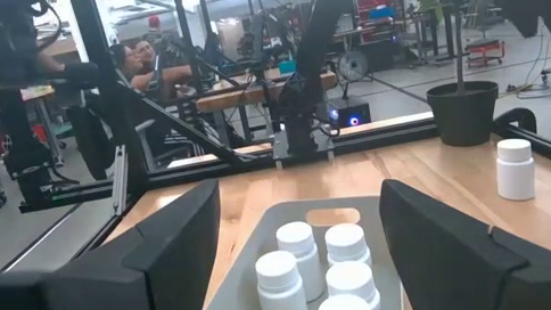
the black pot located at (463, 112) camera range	65.0 centimeters
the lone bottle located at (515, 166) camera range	46.1 centimeters
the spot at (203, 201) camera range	9.1 centimeters
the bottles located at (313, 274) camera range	37.1 centimeters
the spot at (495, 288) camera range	6.1 centimeters
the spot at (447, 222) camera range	7.7 centimeters
